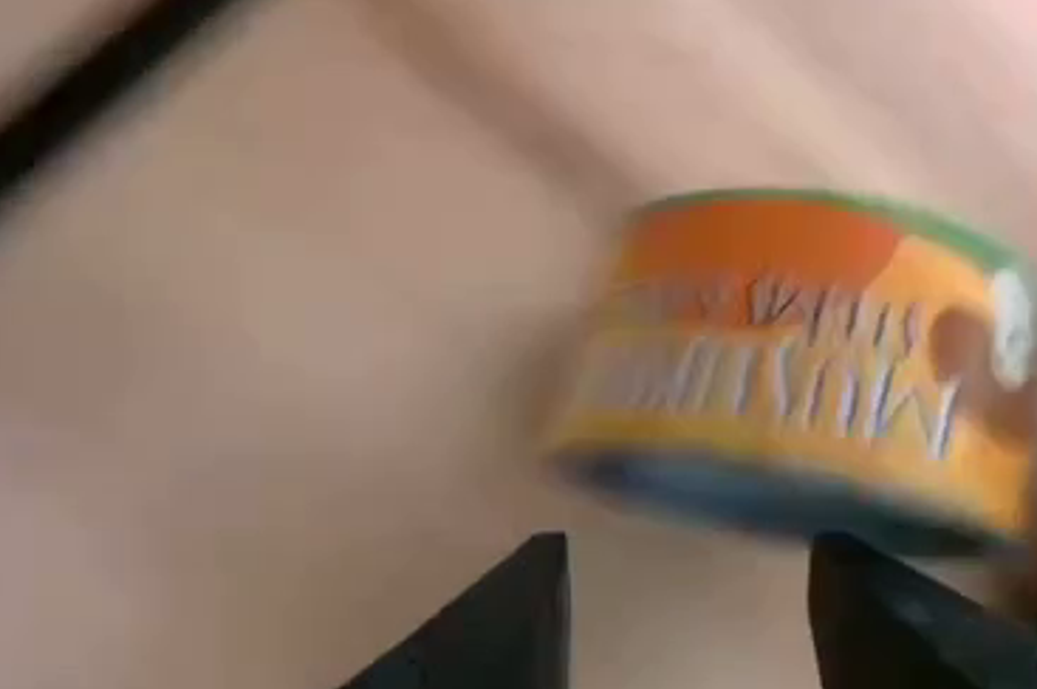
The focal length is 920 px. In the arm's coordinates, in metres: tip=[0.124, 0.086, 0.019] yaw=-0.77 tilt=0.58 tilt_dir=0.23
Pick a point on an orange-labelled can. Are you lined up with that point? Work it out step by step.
Orange-labelled can: at (806, 360)
Spot straight below the gripper: (596, 556)
Error right in the image ≈ 0.005 m
Error up in the image ≈ 0.023 m
Image right, in the arm's axes = (cos(yaw), sin(yaw)) = (cos(-0.77), sin(-0.77)) = (0.718, -0.696)
Image up, in the arm's axes = (-sin(yaw), cos(yaw)) = (0.696, 0.718)
Move = error right · image right + error up · image up = 0.005 · (0.718, -0.696) + 0.023 · (0.696, 0.718) = (0.020, 0.013) m
Goal = tip + move = (0.124, 0.086) + (0.020, 0.013) = (0.144, 0.099) m
Distance to move = √(0.020² + 0.013²) = 0.024 m
Lined up (within 0.02 m)? 0.024 ≥ 0.02, so no
